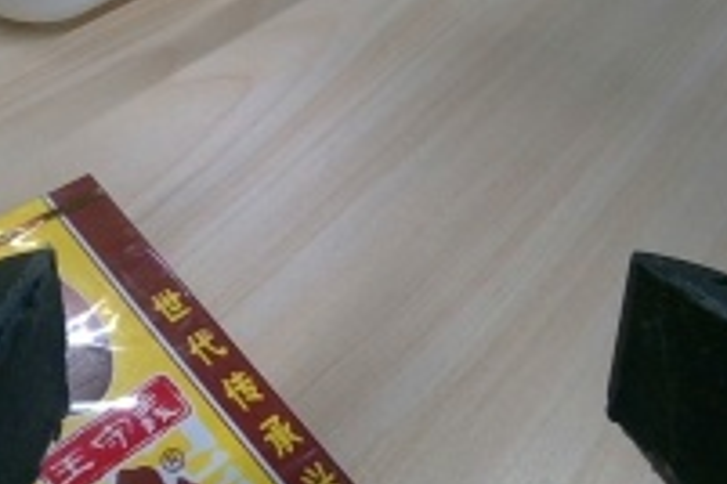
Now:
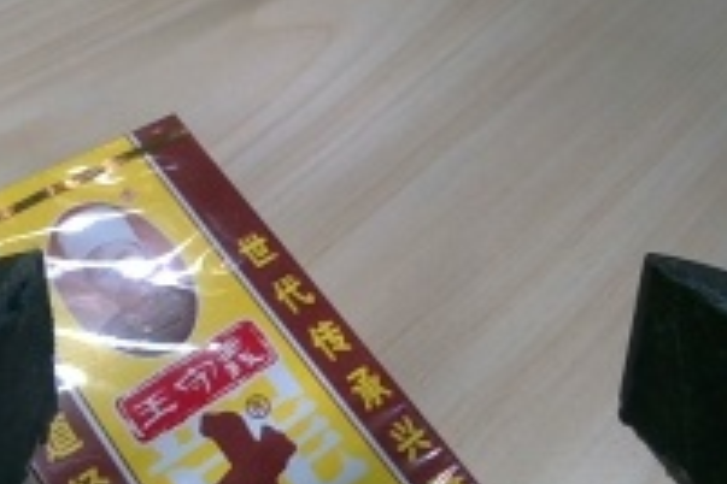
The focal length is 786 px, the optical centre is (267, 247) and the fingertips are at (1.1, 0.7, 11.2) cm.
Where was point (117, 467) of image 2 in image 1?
out of view
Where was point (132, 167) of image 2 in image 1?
[47, 229]
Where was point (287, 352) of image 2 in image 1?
[201, 404]
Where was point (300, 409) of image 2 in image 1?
[214, 460]
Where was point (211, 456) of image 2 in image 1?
out of view
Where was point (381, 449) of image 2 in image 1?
out of view
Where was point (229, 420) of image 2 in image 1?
[145, 475]
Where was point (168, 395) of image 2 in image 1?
[85, 453]
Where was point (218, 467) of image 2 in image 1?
out of view
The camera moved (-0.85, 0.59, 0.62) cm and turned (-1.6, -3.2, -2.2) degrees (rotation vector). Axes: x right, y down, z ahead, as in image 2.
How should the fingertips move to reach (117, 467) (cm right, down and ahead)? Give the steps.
In image 1: out of view, so can't triangulate
Depth ≈ 12.0 cm
Right of the camera = (x - centre x) * depth / focal length = (117 - 267) * 12.0 / 786 = -2.3 cm
Down from the camera = (y - centre y) * depth / focal length = (467 - 247) * 12.0 / 786 = 3.4 cm
Offset = (right, down, depth) - fingertips = (-2.3, 3.4, 12.0) - (1.1, 0.7, 11.2) = (-3.4, 2.7, 0.8) cm
Is that point where the fingertips would close? no
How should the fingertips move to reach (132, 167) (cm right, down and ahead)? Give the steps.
In image 1: (47, 229)
Lens distortion: small
Corrected for the turn = (47, 229) rotated by (1.6, 3.2, 2.2) degrees = (95, 200)
Shift in x = 95 - 132 = -37 px
Pixels from centre = 95 - 267 = -172 px
Depth = (focal length * move right - pixels from centre * move ahead) / shift = (786 * (-0.85) - (-172) * 0.62) / (-37) = (-668.1 - (-106.64)) / (-37) = -561.46 / (-37) = 15.2 cm
Right of the camera = (x - centre x) * depth / focal length = (132 - 267) * 15.2 / 786 = -2.6 cm
Down from the camera = (y - centre y) * depth / focal length = (167 - 247) * 15.2 / 786 = -1.5 cm
Offset = (right, down, depth) - fingertips = (-2.6, -1.5, 15.2) - (1.1, 0.7, 11.2) = (-3.7, -2.2, 4.0) cm
Is that point where the fingertips would close? no
